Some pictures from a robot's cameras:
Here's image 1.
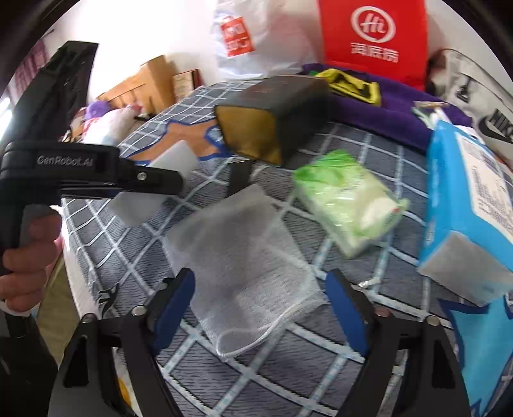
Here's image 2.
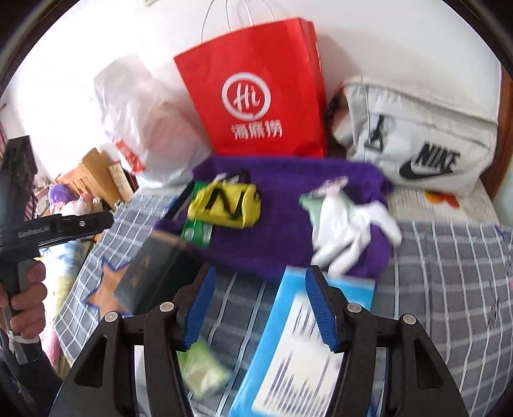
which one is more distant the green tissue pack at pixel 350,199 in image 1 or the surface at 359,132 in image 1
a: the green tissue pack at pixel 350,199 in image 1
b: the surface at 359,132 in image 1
b
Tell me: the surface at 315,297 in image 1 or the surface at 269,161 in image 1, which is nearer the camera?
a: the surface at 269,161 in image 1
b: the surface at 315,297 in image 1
b
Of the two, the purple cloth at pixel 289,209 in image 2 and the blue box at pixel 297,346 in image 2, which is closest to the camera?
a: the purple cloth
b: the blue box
b
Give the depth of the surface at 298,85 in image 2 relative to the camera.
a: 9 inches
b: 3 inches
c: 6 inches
a
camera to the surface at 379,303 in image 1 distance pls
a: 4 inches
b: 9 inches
a
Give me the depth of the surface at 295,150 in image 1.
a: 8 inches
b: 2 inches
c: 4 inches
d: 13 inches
a
